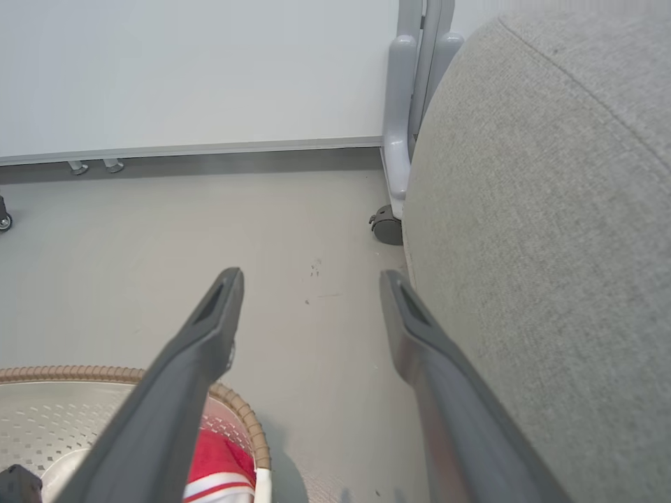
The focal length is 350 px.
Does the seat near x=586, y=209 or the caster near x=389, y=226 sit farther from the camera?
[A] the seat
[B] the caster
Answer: B
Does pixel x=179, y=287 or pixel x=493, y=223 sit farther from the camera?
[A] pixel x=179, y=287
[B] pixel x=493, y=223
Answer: A
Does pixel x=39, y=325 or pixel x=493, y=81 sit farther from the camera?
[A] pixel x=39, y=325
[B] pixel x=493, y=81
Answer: A
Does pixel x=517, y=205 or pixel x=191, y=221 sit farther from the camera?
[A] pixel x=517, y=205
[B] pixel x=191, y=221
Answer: B
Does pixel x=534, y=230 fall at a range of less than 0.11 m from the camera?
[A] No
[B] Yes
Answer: A
